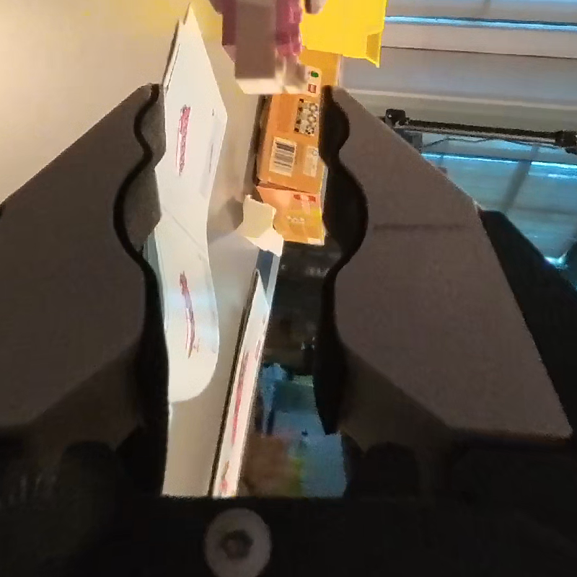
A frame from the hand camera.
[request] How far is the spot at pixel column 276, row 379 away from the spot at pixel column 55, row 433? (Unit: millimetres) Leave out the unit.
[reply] 5105
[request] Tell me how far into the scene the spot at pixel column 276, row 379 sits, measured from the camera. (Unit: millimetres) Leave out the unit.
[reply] 5130
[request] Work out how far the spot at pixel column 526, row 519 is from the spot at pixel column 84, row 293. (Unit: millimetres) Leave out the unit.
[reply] 56
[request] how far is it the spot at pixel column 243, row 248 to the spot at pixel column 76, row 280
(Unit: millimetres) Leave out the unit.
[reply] 453
